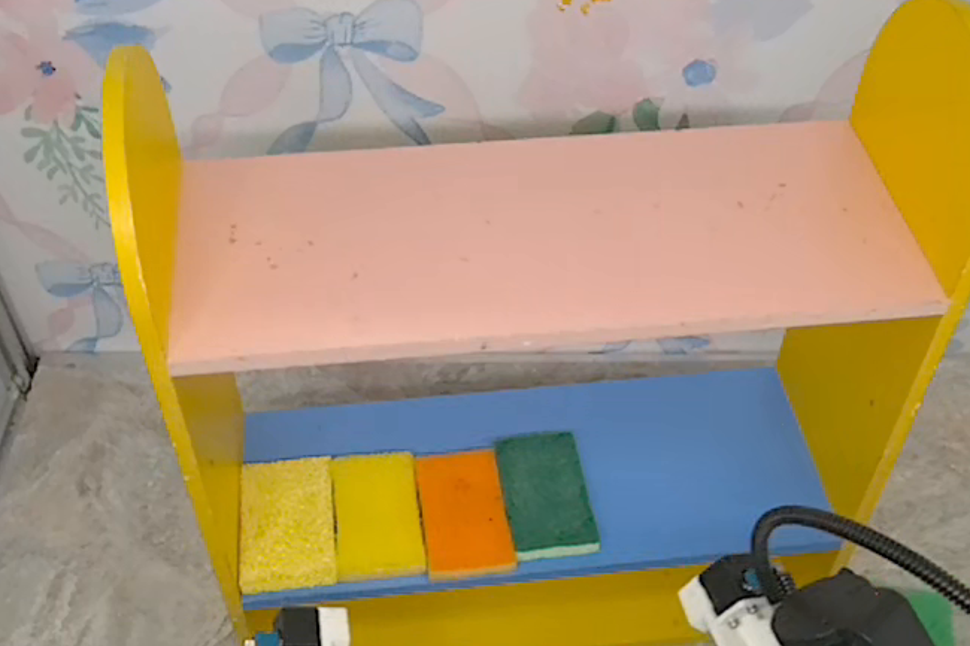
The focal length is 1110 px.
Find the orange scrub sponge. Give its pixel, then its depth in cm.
(464, 512), 90.8 cm
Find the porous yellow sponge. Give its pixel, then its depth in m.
(287, 507), 0.908 m
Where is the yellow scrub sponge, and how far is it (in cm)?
(376, 512), 90.1 cm
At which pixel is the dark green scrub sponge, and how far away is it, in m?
(549, 516), 0.898 m
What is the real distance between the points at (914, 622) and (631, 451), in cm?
41.4
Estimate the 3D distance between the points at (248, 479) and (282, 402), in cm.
28.7
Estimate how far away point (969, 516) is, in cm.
110.5
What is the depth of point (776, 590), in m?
0.668
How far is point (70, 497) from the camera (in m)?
1.117
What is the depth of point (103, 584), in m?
1.053
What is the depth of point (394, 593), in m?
0.846
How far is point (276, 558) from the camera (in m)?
0.878
